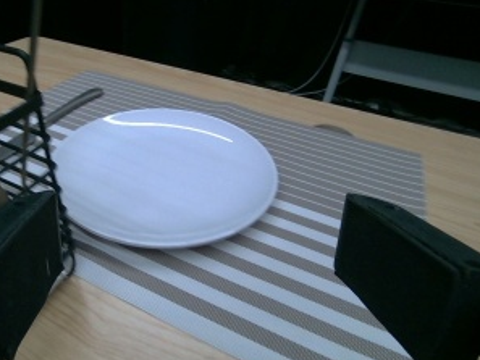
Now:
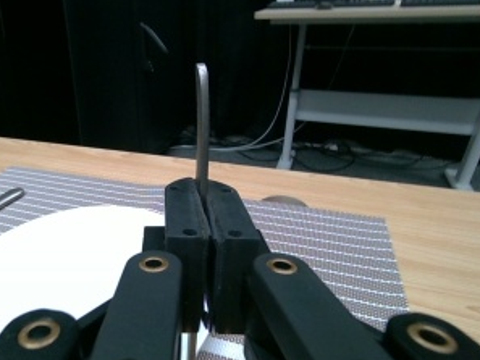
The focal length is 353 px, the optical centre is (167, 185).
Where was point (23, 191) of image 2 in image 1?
[102, 91]
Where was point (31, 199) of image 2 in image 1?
[109, 99]
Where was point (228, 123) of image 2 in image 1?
[271, 66]
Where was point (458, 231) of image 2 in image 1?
out of view
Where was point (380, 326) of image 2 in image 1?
hidden
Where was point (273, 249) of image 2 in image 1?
[320, 163]
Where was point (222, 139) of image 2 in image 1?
[261, 83]
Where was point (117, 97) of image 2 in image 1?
[165, 23]
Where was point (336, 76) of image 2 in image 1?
[396, 30]
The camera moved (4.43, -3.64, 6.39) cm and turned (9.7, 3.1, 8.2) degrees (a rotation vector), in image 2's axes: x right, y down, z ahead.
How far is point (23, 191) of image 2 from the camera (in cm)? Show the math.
Match in image 1: (102, 91)
Lens distortion: small
Without the rotation = (102, 91) rotated by (-9.7, -3.1, -8.2) degrees = (76, 163)
Shift in x = 76 - 23 = 53 px
Pixels from centre = 76 - 167 = -91 px
Depth = (focal length · move right - pixels from centre · move ahead) / shift = (353 · 4.43 - (-91) · 6.39) / 53 = (1563.79 - (-581.49)) / 53 = 2145.28 / 53 = 40.5 cm
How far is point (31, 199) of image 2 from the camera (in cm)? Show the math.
Match in image 1: (109, 99)
Lens distortion: small
Without the rotation = (109, 99) rotated by (-9.7, -3.1, -8.2) degrees = (84, 170)
Shift in x = 84 - 31 = 53 px
Pixels from centre = 84 - 167 = -83 px
Depth = (focal length · move right - pixels from centre · move ahead) / shift = (353 · 4.43 - (-83) · 6.39) / 53 = (1563.79 - (-530.37)) / 53 = 2094.16 / 53 = 39.5 cm
